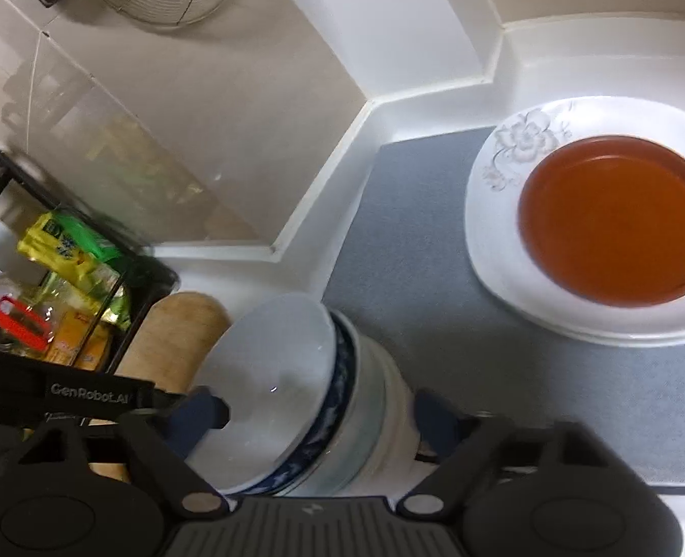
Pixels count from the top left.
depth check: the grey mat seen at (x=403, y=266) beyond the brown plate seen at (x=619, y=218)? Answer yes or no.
yes
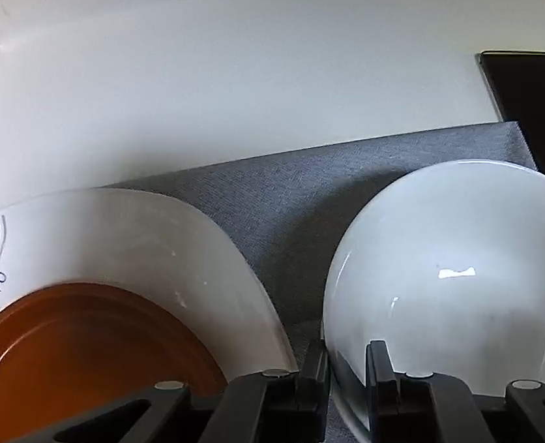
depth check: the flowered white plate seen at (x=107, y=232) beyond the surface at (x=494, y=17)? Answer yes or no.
no
